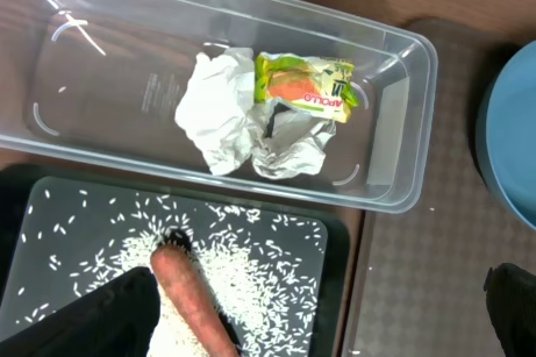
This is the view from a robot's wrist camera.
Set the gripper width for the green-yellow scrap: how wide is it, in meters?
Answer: 0.043
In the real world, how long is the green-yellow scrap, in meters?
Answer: 0.081
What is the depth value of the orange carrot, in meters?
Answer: 0.296
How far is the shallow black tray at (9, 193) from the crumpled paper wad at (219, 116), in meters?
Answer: 0.171
